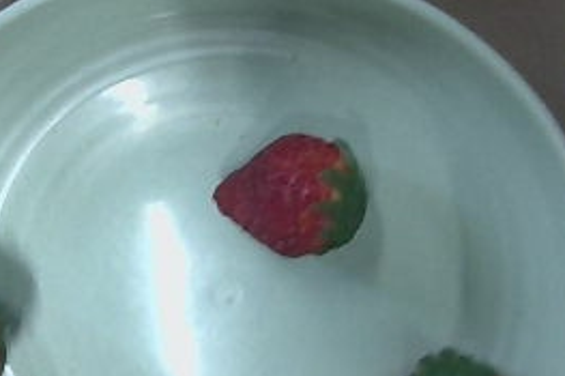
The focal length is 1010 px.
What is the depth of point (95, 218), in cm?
27.0
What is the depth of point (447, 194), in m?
0.26
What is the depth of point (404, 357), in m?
0.28
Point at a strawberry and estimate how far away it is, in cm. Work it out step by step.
Pixel: (299, 196)
Opposite edges: (254, 235), (353, 157)
Apparent size = √((353 - 254)² + (235 - 157)²) = 126 px
Real size ≈ 3.2 cm
Depth = focal length × real size / apparent size = 1010 × 3.2 / 126 = 25.7 cm
